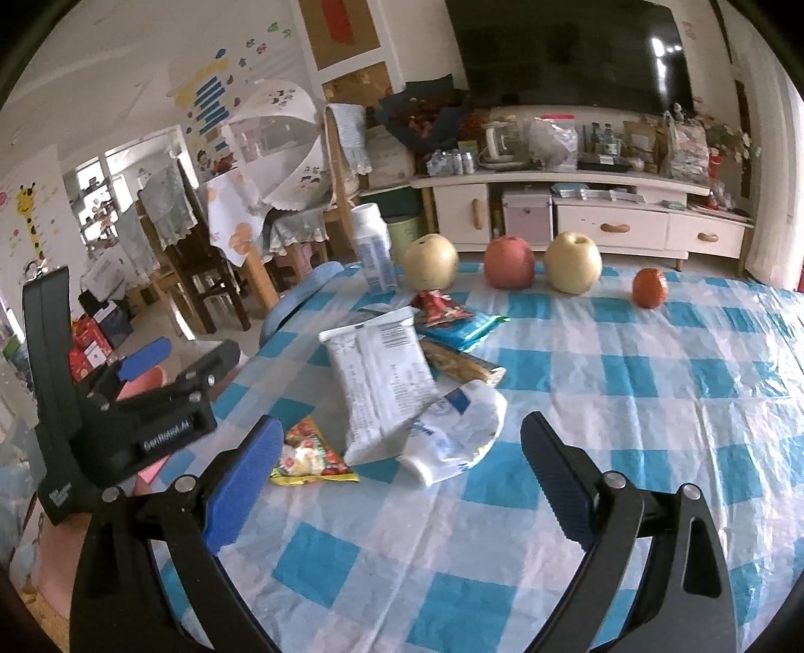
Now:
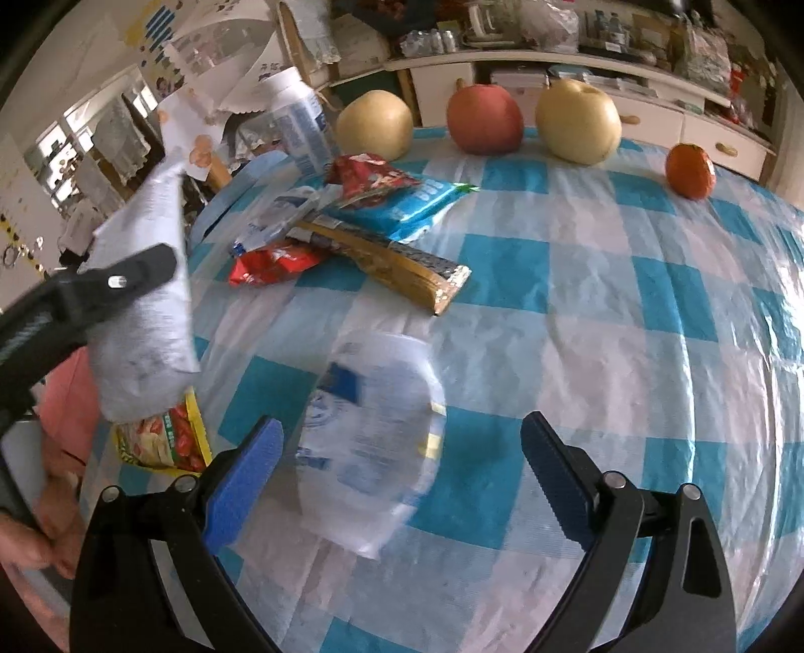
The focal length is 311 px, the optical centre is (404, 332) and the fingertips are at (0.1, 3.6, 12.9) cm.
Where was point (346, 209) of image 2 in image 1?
[429, 328]
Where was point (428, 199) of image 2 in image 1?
[480, 326]
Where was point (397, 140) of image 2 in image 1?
[448, 275]
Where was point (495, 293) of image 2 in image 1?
[520, 383]
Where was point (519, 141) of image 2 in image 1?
[532, 279]
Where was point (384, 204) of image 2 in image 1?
[452, 327]
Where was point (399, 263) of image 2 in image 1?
[466, 365]
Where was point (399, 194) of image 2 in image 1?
[462, 322]
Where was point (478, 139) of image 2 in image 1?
[506, 280]
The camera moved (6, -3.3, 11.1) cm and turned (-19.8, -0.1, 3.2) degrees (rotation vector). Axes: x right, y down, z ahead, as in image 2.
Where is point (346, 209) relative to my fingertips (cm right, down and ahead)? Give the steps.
In image 1: (429, 328)
Lens distortion: small
Without the rotation = (429, 328) rotated by (19.8, 0.1, -3.2) degrees = (428, 214)
Parallax in x = 428 - 346 = 82 px
Pixels from centre = 428 - 404 = 24 px
Depth = (focal length · move right - pixels from centre · move ahead) / parallax = (311 · 6 - 24 · 11.1) / 82 = (1866 - 266.4) / 82 = 1599.6 / 82 = 19.5 cm
Right of the camera ≈ -3.9 cm
Down from the camera ≈ -8.3 cm
From the fingertips = (right, down, depth) - fingertips = (-3.9, -8.3, 19.5) - (0.1, 3.6, 12.9) = (-4.0, -11.9, 6.6) cm
Is that point where the fingertips would close? no
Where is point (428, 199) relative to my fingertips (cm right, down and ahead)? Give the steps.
In image 1: (480, 326)
Lens distortion: small
Without the rotation = (480, 326) rotated by (19.8, 0.1, -3.2) degrees = (482, 208)
Parallax in x = 482 - 428 = 54 px
Pixels from centre = 482 - 404 = 78 px
Depth = (focal length · move right - pixels from centre · move ahead) / parallax = (311 · 6 - 78 · 11.1) / 54 = (1866 - 865.8) / 54 = 1000.2 / 54 = 18.5 cm
Right of the camera ≈ 1.6 cm
Down from the camera ≈ -8.5 cm
From the fingertips = (right, down, depth) - fingertips = (1.6, -8.5, 18.5) - (0.1, 3.6, 12.9) = (1.5, -12.1, 5.6) cm
Is that point where the fingertips would close? no
